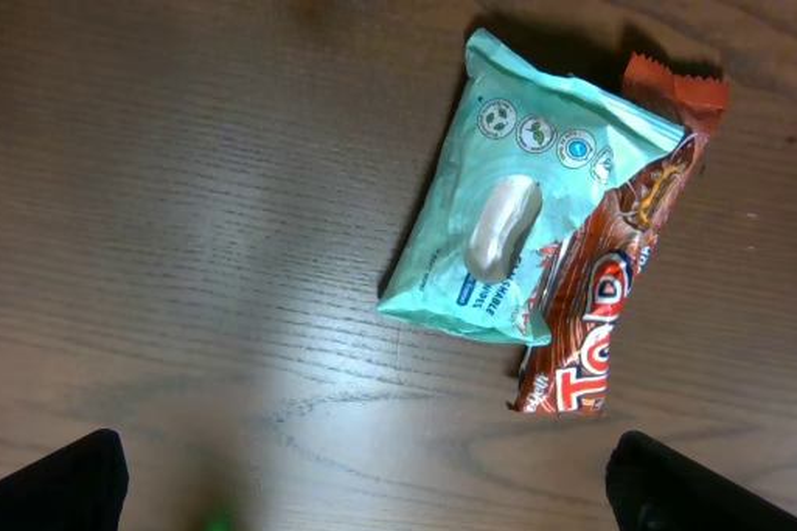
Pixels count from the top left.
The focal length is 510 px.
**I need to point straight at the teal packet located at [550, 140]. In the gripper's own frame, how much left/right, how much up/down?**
right by 7 cm / up by 4 cm

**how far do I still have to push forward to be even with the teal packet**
about 11 cm

